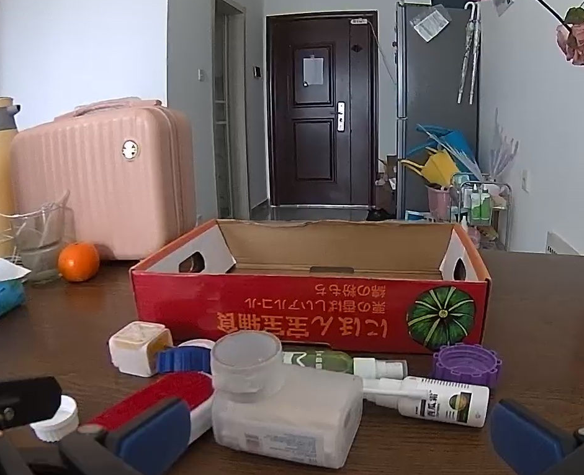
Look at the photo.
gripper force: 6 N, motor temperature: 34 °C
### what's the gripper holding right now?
nothing, it looks empty

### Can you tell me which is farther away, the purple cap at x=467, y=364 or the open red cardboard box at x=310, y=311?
the open red cardboard box

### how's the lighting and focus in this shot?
the room is evenly lit and most things look reasonably sharp.

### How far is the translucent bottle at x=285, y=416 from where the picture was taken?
25.2 cm

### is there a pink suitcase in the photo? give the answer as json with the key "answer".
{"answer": "yes"}

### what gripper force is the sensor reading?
6 N

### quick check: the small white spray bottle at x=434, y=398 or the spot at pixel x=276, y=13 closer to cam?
the small white spray bottle at x=434, y=398

